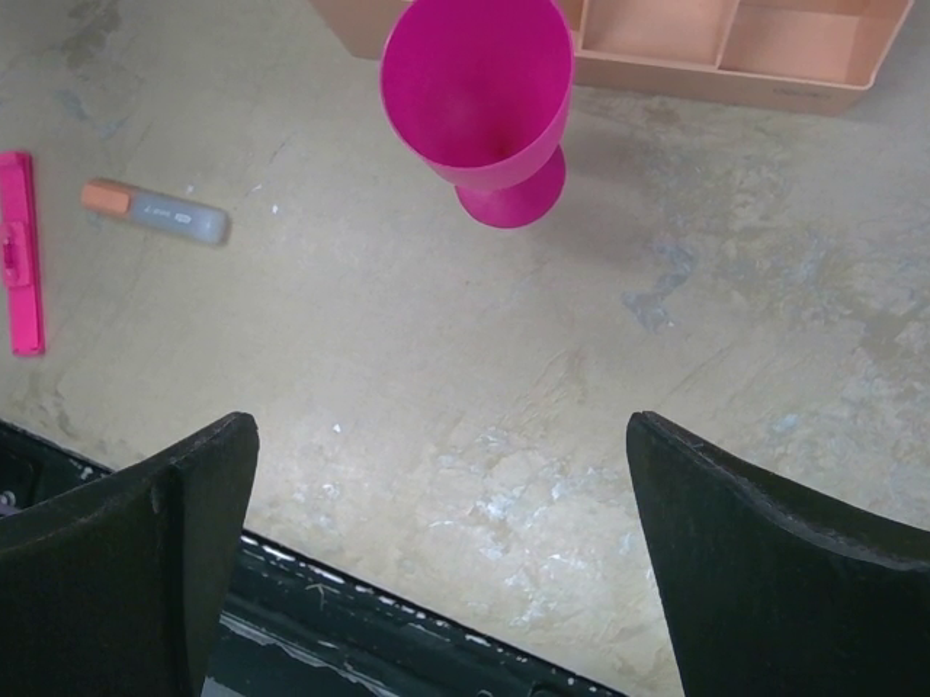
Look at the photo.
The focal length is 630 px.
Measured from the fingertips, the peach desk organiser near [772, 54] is 0.38 m away.
